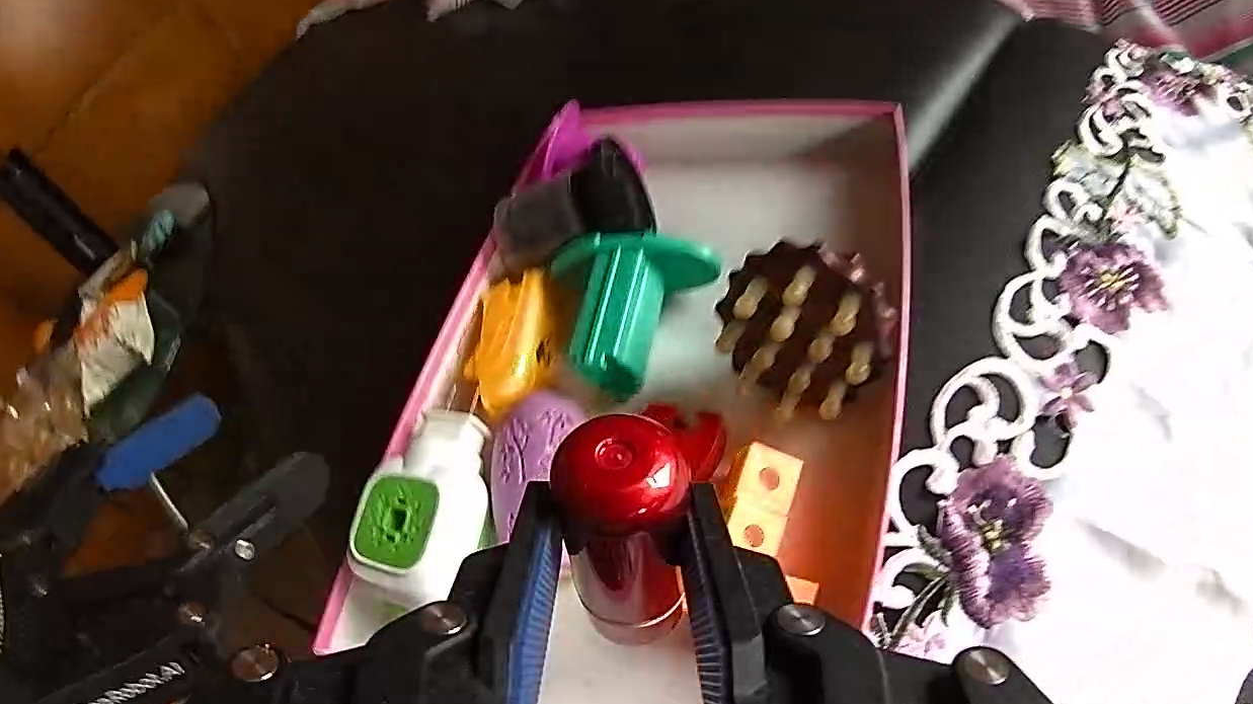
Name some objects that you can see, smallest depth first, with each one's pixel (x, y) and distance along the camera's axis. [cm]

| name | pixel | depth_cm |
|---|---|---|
| orange block | [757, 496] | 19.5 |
| purple plastic egg | [524, 447] | 22.6 |
| green plastic toy | [629, 278] | 24.7 |
| yellow plastic toy | [514, 355] | 25.5 |

